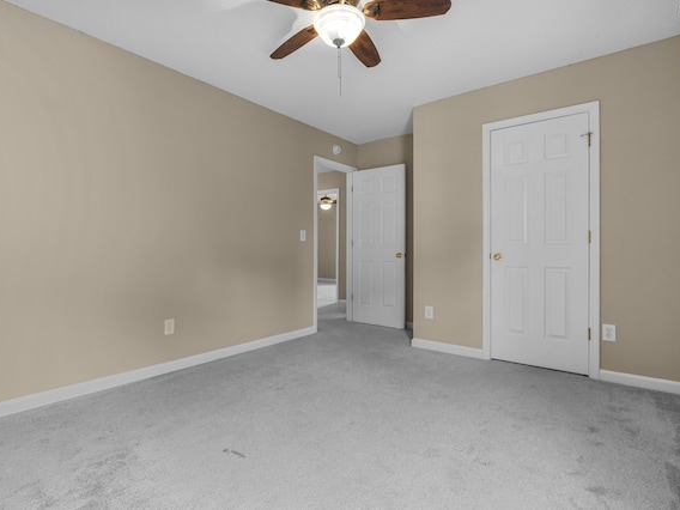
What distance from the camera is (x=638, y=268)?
9.23 feet

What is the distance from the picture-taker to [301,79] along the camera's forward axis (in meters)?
3.26

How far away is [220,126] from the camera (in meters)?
3.44

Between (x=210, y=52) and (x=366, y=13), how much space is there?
4.72ft

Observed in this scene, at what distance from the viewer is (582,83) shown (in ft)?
9.98

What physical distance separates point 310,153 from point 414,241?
1.69 metres

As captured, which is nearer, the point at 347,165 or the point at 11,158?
the point at 11,158

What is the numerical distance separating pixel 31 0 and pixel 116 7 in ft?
1.62

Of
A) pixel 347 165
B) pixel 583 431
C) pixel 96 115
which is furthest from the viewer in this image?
pixel 347 165

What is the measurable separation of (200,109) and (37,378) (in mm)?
2434

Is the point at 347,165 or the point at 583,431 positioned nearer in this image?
the point at 583,431

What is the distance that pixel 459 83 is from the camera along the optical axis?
3395mm

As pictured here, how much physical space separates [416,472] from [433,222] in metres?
2.60

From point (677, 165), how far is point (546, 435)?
2147 millimetres

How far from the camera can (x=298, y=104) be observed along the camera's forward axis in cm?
382

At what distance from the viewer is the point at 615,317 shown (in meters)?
2.90

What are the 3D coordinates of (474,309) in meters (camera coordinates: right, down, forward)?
(1.29, 0.52, 3.56)

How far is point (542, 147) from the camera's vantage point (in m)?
3.21

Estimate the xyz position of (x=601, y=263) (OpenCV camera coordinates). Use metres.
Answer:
(2.05, 0.07, 2.95)

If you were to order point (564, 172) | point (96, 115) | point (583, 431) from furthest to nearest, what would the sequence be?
point (564, 172), point (96, 115), point (583, 431)

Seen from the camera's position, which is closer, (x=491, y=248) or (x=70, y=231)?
(x=70, y=231)

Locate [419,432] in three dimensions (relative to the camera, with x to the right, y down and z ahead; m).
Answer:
(0.44, 0.99, 2.05)

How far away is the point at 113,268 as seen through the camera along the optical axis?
2.66 m
